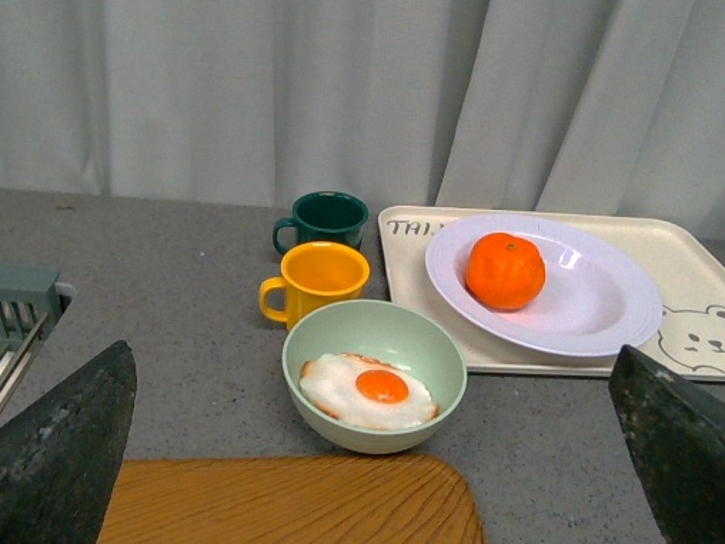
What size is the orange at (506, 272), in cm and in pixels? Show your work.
Actual span ≈ 7.2 cm
Edges: (465, 272), (544, 272)
Apparent span = 544 − 465 = 79 px
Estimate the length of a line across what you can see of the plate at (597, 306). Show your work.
Actual span ≈ 22.9 cm
Edges: (428, 246), (659, 323)
Apparent span = √((659 − 428)² + (323 − 246)²) = 243 px
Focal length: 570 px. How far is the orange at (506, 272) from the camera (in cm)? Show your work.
Distance = focal length × actual span / apparent span = 570 × 7.2 / 79 = 51.9 cm
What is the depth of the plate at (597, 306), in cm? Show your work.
Distance = focal length × actual span / apparent span = 570 × 22.9 / 243 = 53.7 cm
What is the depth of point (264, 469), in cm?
38.5
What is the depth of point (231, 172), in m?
0.70
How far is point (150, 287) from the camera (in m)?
0.57
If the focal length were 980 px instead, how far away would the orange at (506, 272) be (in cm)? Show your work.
Distance = focal length × actual span / apparent span = 980 × 7.2 / 79 = 89.3 cm
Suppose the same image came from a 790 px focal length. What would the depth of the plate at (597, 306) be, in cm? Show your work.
Distance = focal length × actual span / apparent span = 790 × 22.9 / 243 = 74.4 cm
